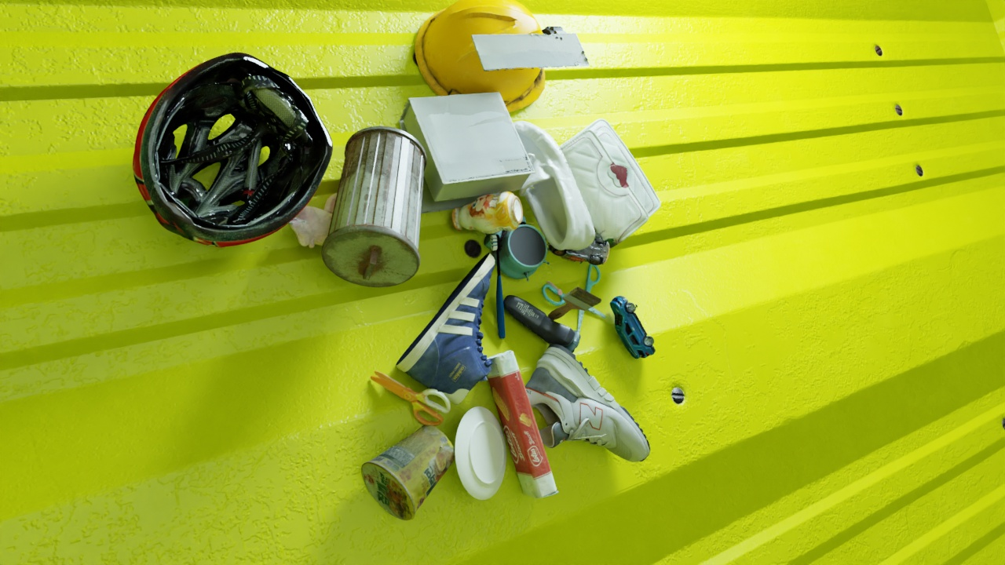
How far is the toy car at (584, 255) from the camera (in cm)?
124.0
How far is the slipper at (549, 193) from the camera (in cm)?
119.8
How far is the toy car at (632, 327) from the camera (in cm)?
125.8
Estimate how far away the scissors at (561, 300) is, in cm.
125.0
